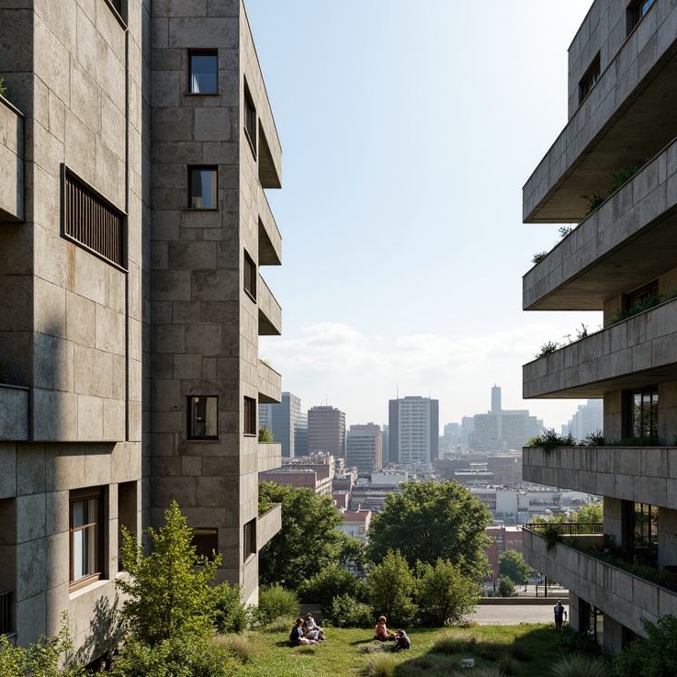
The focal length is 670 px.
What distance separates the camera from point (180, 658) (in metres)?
16.1

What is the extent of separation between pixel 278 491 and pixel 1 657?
37424 millimetres

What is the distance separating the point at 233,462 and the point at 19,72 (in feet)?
42.8

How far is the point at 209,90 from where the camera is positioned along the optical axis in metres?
23.7

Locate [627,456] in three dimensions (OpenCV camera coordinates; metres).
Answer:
(8.36, 3.42, 18.75)

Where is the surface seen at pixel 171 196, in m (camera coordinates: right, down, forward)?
(-5.58, -4.75, 23.06)

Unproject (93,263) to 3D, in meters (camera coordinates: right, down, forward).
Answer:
(-5.91, -1.80, 16.68)

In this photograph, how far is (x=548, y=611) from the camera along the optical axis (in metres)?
45.4

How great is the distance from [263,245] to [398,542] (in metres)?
37.9

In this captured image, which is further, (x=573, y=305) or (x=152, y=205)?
(x=573, y=305)

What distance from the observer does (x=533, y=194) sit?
93.0ft

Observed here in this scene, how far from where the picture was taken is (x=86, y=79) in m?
16.7

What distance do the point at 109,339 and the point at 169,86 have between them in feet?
33.1

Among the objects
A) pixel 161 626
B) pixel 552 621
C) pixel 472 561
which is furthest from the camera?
pixel 472 561

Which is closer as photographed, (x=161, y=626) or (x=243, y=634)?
(x=161, y=626)

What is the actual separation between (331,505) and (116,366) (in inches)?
1372

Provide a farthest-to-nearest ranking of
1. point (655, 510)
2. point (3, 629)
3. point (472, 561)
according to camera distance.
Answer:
point (472, 561) > point (655, 510) > point (3, 629)

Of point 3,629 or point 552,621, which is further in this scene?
point 552,621

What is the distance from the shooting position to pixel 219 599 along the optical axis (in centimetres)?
1800

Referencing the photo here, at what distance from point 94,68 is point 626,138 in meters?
15.9

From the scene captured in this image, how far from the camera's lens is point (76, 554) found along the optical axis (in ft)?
53.0

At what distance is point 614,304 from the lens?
25850 mm

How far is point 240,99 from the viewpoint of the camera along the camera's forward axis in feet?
77.3
